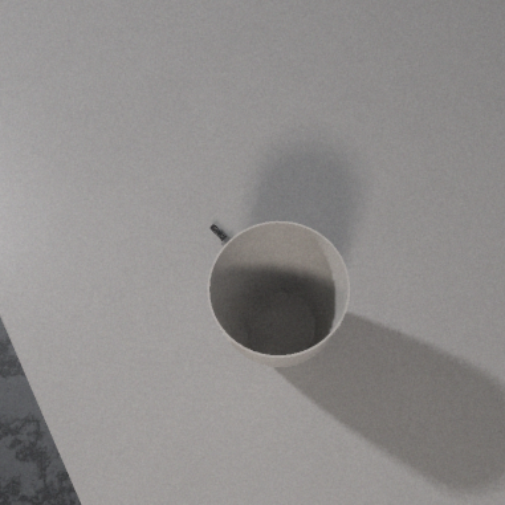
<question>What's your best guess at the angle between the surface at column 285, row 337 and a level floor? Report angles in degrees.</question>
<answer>0</answer>
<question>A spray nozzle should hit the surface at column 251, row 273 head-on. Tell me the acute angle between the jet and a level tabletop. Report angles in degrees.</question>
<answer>9</answer>
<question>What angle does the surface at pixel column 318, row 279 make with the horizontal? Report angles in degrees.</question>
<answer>82</answer>
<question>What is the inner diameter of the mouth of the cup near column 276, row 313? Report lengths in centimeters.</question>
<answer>8.4</answer>
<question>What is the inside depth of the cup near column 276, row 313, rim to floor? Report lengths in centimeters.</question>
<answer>10.8</answer>
